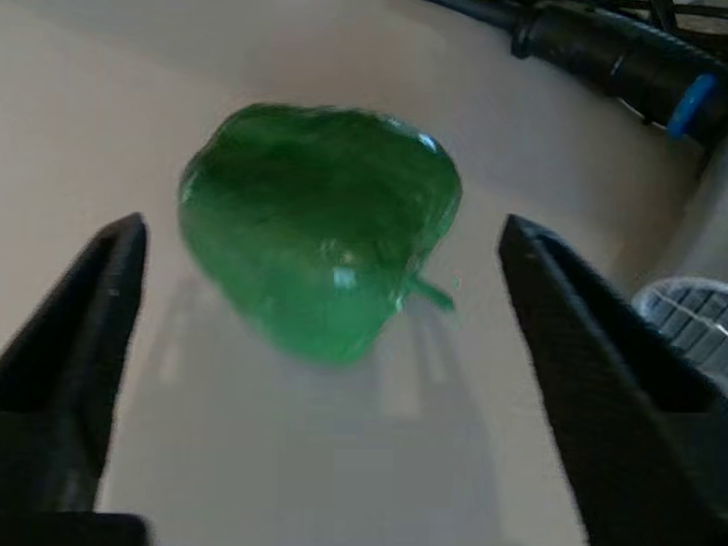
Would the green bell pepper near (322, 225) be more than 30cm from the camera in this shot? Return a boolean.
false

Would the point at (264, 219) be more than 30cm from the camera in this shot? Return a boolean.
false

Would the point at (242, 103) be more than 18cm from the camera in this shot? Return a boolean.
true

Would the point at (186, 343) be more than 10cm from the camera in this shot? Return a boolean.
true

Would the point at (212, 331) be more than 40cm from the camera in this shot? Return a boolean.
false

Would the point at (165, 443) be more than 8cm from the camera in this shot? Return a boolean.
true

